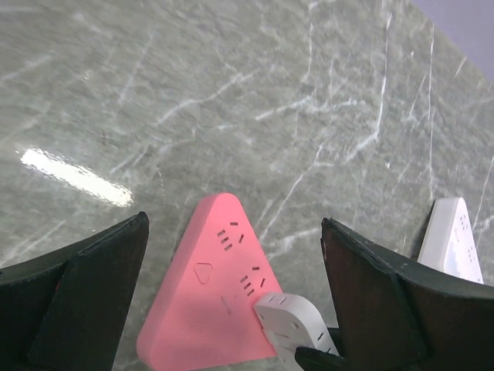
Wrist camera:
Q: I need to line up with the pink triangular power strip at (x=201, y=325). How far sideways in centimetres?
A: left by 2.6
Q: Looking at this frame, how far are the fingertips from the white plug at (x=292, y=322) in centimetres? Just the number.
A: 10.3
Q: Estimate the camera's range to the pink triangular power strip at (x=201, y=325). Give it in centimetres. Just the number.
A: 21.6
